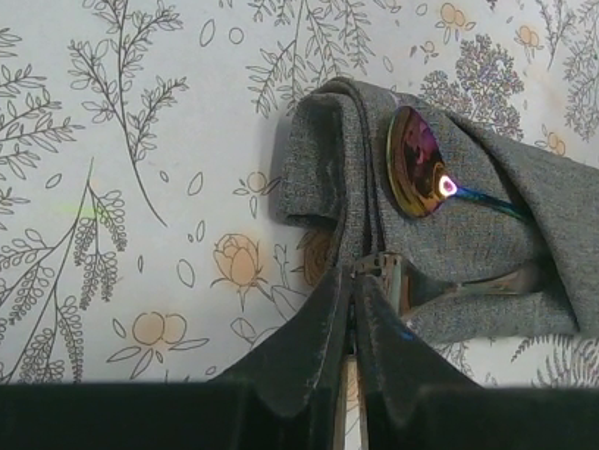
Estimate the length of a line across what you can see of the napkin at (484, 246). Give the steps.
Real span ≈ 9.5 cm
Edge pixels: (447, 342), (524, 144)
Span in the image = sqrt((524 - 447)^2 + (342 - 144)^2) = 212 px
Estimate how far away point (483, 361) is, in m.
0.27
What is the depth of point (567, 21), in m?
0.34
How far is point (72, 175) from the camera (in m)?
0.18
